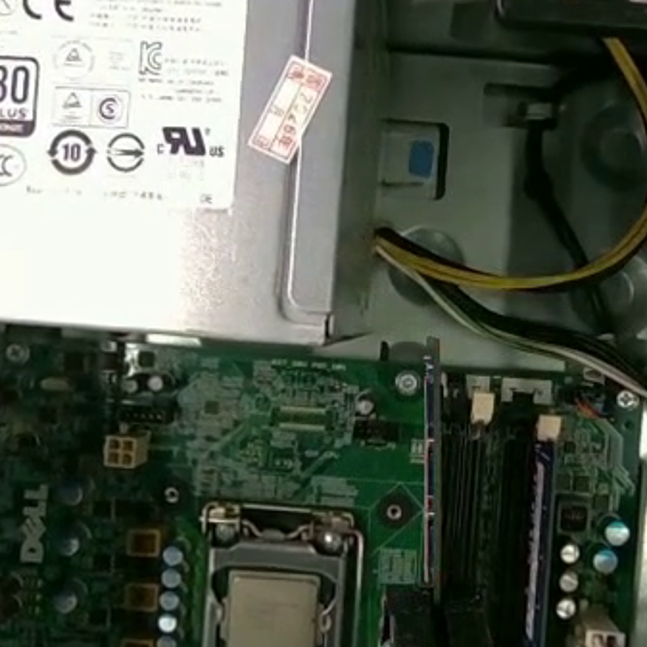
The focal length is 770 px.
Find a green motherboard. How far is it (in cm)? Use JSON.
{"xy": [152, 523], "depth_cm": 25.3}
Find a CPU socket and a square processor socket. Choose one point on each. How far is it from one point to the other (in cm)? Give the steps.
CPU socket: pixel (285, 561), depth ≈ 24.9 cm
Square processor socket: pixel (271, 617), depth ≈ 24.8 cm
Difference in the image plane ≈ 1.8 cm
Depth difference = 24.9 − 24.8 = 0.1 cm
Total distance = √(difference in the image plane² + depth difference²) = √(1.8² + 0.1²) = 1.8 cm
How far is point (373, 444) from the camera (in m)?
0.252
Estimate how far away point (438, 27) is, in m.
0.239
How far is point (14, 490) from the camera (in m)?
0.255
